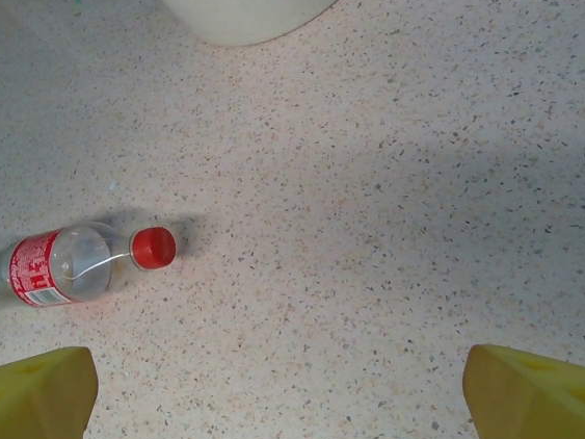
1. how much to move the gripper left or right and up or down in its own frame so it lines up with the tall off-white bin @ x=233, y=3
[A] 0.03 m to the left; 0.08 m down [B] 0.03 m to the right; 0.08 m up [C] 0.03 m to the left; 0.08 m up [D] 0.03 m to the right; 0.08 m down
C
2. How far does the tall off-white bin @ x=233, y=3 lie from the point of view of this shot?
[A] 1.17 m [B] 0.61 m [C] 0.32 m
C
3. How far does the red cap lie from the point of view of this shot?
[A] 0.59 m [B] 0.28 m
B
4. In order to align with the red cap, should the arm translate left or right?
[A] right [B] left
B
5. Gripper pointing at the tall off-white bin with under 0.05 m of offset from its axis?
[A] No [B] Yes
A
